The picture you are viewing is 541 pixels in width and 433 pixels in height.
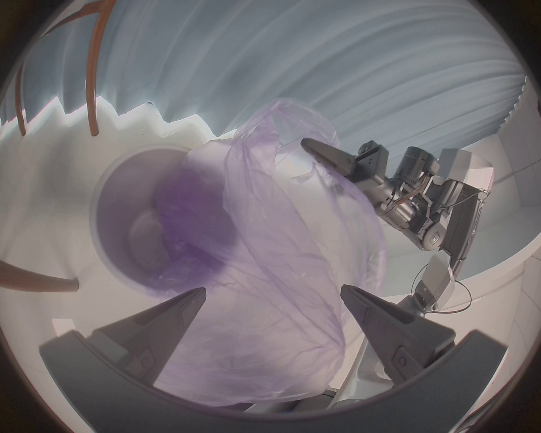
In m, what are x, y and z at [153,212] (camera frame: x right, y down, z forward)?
(-0.315, -0.011, 0.329)

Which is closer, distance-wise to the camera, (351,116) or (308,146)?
(308,146)

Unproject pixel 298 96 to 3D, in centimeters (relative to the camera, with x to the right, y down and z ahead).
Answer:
(11.5, -48.6, 48.2)

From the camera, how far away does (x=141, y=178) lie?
196 millimetres

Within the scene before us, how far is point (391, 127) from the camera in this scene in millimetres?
639

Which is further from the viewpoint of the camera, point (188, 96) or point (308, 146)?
point (188, 96)

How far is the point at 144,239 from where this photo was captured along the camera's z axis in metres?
0.297

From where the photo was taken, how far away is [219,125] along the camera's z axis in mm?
513

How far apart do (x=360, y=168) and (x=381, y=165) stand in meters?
0.028

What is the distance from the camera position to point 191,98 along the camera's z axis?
0.371m

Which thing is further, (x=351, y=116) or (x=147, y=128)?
(x=351, y=116)

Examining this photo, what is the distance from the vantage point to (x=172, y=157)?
0.679 feet

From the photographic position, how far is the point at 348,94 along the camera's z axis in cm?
46.1

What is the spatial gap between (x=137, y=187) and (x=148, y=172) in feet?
0.120

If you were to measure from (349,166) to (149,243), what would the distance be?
45.4 cm

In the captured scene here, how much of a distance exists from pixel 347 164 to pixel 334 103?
596mm

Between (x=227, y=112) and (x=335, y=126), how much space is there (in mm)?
538

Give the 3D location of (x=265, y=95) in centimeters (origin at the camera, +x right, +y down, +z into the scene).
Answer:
(-1.8, -48.8, 48.1)

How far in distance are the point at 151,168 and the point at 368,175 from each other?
0.322 meters

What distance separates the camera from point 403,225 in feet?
0.634

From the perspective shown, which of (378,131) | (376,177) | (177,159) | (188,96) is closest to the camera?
(376,177)

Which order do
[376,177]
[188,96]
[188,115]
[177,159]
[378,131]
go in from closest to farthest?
[376,177], [177,159], [188,96], [188,115], [378,131]

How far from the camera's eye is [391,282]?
1.017m
